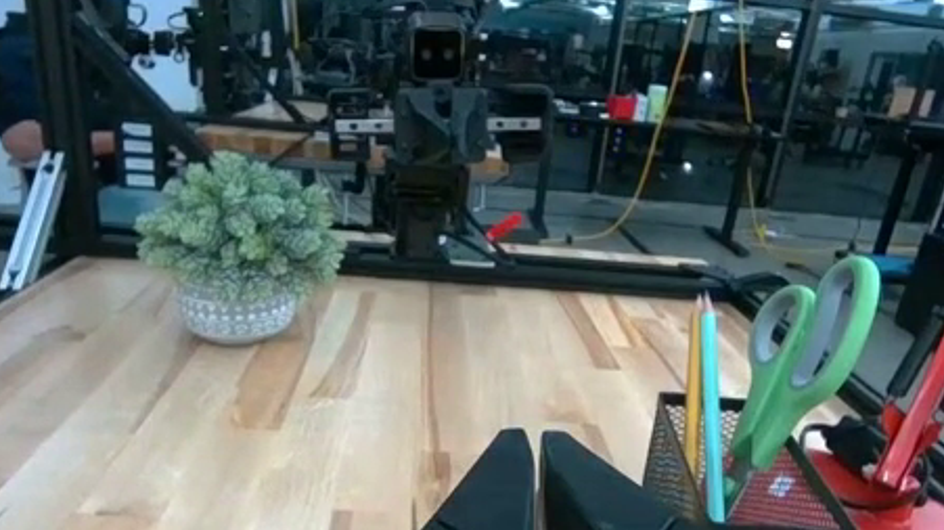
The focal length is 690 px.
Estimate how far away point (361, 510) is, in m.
0.38
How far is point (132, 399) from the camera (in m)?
0.46
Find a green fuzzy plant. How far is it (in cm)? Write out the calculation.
Location: (239, 237)
Edge pixels: (165, 203), (339, 266)
Size in pixels = √((339 − 165)² + (266 − 203)²) = 185 px
Actual size ≈ 13.5 cm
Distance from the camera = focal length × actual size / size in pixels = 690 × 13.5 / 185 = 50.4 cm
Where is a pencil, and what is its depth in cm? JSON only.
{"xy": [693, 380], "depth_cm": 32.0}
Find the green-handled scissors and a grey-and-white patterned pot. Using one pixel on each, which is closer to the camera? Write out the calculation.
Green-handled scissors: pixel (802, 369), depth ≈ 29.4 cm
Grey-and-white patterned pot: pixel (233, 323), depth ≈ 53.1 cm
Comparison: 29.4 < 53.1
Closer to the camera: green-handled scissors
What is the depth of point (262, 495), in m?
0.38
